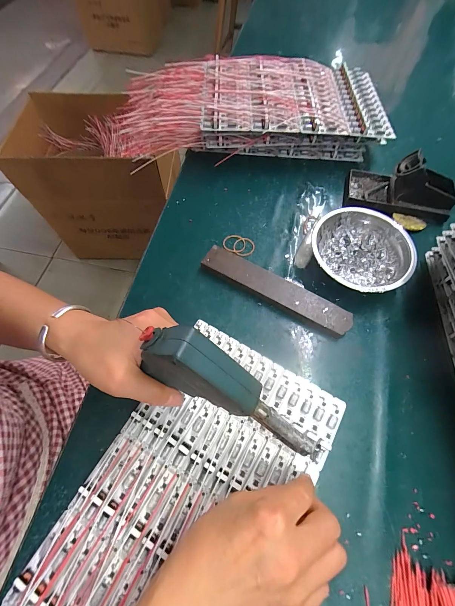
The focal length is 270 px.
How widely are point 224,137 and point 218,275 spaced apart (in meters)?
0.237

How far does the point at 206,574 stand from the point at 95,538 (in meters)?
0.135

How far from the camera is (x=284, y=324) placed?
1.132ft

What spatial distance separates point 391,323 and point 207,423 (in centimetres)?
25.4

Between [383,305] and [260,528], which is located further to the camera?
[383,305]

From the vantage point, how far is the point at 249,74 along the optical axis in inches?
17.29

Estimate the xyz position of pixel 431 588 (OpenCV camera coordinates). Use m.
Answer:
(0.169, 0.236, 0.228)

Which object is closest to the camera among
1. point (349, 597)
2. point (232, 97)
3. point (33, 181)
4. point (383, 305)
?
point (349, 597)

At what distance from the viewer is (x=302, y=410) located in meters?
0.297

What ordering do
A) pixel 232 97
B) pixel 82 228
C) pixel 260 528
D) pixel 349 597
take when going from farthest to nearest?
pixel 82 228 > pixel 232 97 > pixel 349 597 > pixel 260 528

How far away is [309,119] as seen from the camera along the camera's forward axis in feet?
1.336

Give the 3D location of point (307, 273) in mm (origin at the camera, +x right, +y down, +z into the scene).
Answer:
(109, -40, 374)

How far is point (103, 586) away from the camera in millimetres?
235

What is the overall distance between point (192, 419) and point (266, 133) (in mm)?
416

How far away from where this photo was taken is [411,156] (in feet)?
1.260

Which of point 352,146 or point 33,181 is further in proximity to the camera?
point 33,181

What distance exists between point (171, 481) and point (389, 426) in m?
0.231

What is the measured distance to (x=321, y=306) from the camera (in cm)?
33.6

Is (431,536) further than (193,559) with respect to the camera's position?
Yes

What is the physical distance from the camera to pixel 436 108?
0.919 metres

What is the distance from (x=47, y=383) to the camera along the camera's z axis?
40.2 cm

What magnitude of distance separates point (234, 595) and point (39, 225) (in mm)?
1677

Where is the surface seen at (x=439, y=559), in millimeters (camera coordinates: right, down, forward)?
(187, 226, 243)
